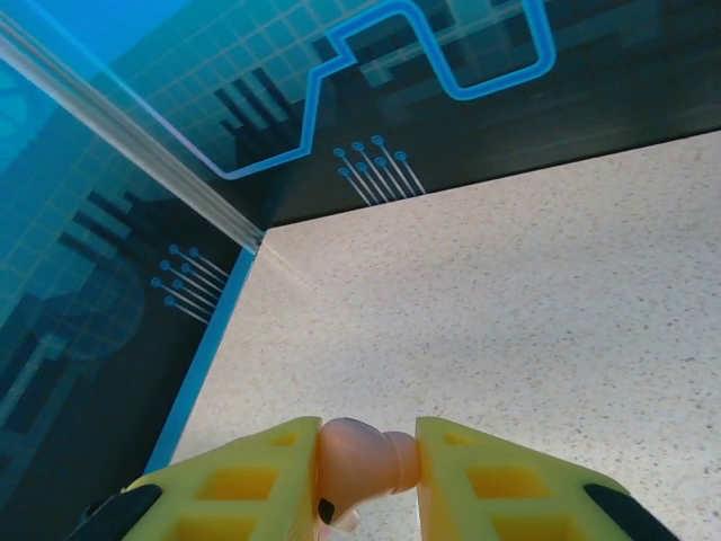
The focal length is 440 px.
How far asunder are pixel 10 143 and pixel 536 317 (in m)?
0.779

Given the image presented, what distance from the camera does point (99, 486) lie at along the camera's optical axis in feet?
2.301

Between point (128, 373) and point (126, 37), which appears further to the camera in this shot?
point (128, 373)

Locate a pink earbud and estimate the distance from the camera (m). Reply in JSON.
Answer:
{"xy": [357, 462], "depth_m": 0.082}

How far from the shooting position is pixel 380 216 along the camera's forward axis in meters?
0.762

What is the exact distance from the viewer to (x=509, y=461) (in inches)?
2.76

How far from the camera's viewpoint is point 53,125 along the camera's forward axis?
2.290ft

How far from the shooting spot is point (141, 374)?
773 millimetres

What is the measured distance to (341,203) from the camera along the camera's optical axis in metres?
0.816

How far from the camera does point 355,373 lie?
0.610m

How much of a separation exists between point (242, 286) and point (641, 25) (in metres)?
0.740

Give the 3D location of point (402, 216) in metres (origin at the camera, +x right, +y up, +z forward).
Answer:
(0.067, 0.096, 0.729)

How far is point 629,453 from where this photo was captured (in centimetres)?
39.1

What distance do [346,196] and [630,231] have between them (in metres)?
0.456

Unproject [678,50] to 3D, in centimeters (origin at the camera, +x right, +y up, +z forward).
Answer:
(32.7, 23.2, 45.1)

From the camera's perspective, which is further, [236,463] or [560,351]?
[560,351]

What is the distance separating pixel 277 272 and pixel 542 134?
51.0 centimetres

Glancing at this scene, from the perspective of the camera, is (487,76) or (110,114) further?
(110,114)
